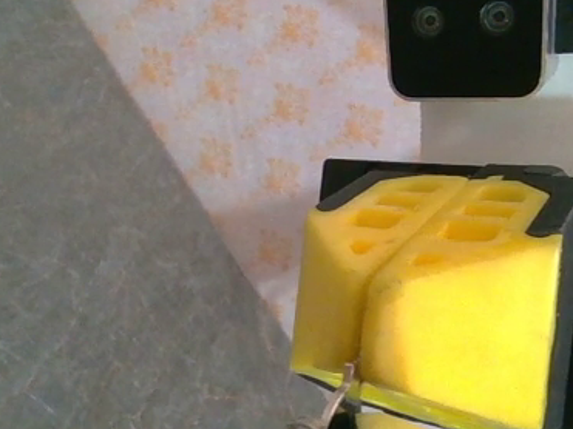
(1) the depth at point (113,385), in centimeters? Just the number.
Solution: 48.0
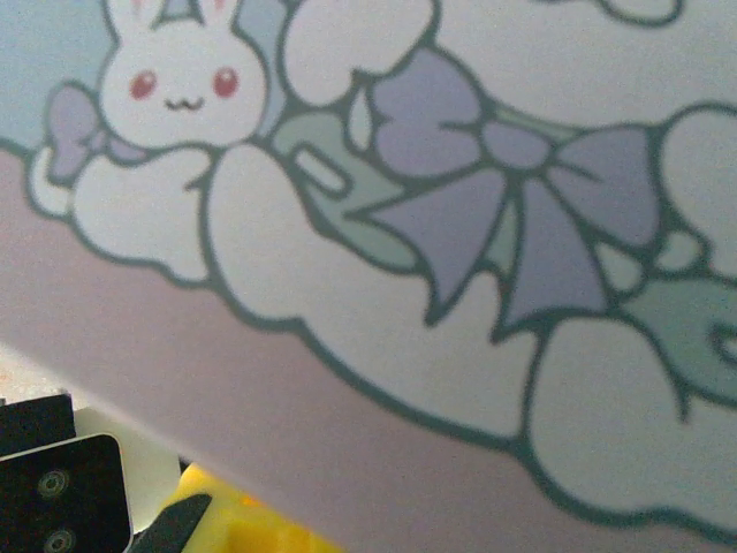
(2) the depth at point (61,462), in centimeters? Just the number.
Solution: 13.9
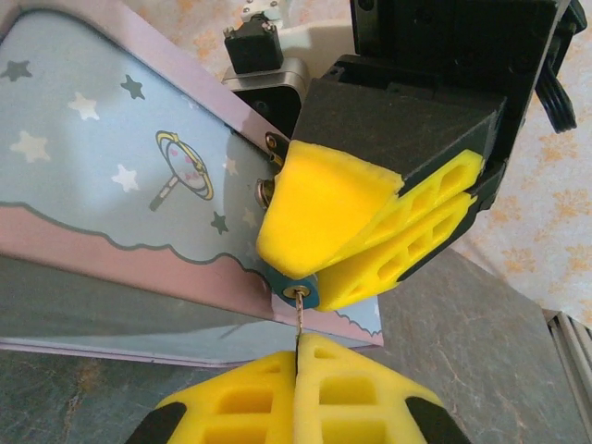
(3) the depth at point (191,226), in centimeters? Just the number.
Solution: 9.5
